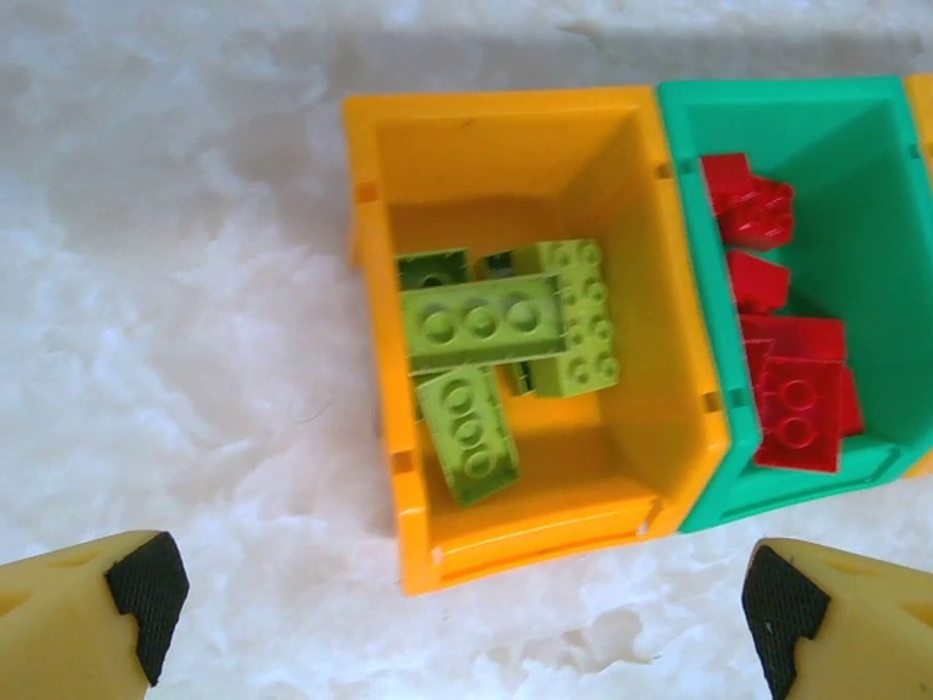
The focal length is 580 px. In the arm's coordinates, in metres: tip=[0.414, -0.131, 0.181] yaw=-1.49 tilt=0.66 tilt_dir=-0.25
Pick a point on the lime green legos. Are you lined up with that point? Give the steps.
Lime green legos: at (489, 321)
Spot straight below the gripper: (389, 508)
Error right in the picture ≈ 0.040 m
Error up in the picture ≈ 0.068 m
Picture right, in the arm's axes = (cos(yaw), sin(yaw)) = (cos(-1.49), sin(-1.49)) = (0.081, -0.997)
Picture up, in the arm's axes = (-sin(yaw), cos(yaw)) = (0.997, 0.081)
Move = error right · picture right + error up · picture up = 0.040 · (0.081, -0.997) + 0.068 · (0.997, 0.081) = (0.071, -0.034) m
Target = tip + move = (0.414, -0.131) + (0.071, -0.034) = (0.485, -0.165) m
Length of the move = √(0.071² + (-0.034)²) = 0.079 m
Lined up (within 0.02 m)? 0.079 ≥ 0.02, so no
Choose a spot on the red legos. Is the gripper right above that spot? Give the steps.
Red legos: at (795, 394)
Spot straight below the gripper: (389, 508)
Error right in the picture ≈ 0.178 m
Error up in the picture ≈ 0.044 m
Picture right, in the arm's axes = (cos(yaw), sin(yaw)) = (cos(-1.49), sin(-1.49)) = (0.081, -0.997)
Picture up, in the arm's axes = (-sin(yaw), cos(yaw)) = (0.997, 0.081)
Move = error right · picture right + error up · picture up = 0.178 · (0.081, -0.997) + 0.044 · (0.997, 0.081) = (0.058, -0.174) m
Target = tip + move = (0.414, -0.131) + (0.058, -0.174) = (0.472, -0.305) m
Length of the move = √(0.058² + (-0.174)²) = 0.183 m
Lined up (within 0.02 m)? 0.183 ≥ 0.02, so no
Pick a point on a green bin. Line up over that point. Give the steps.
Green bin: at (875, 110)
Spot straight below the gripper: (389, 508)
Error right in the picture ≈ 0.207 m
Error up in the picture ≈ 0.167 m
Picture right, in the arm's axes = (cos(yaw), sin(yaw)) = (cos(-1.49), sin(-1.49)) = (0.081, -0.997)
Picture up, in the arm's axes = (-sin(yaw), cos(yaw)) = (0.997, 0.081)
Move = error right · picture right + error up · picture up = 0.207 · (0.081, -0.997) + 0.167 · (0.997, 0.081) = (0.183, -0.193) m
Target = tip + move = (0.414, -0.131) + (0.183, -0.193) = (0.597, -0.324) m
Length of the move = √(0.183² + (-0.193)²) = 0.266 m
Lined up before moving (within 0.02 m)? 0.266 ≥ 0.02, so no
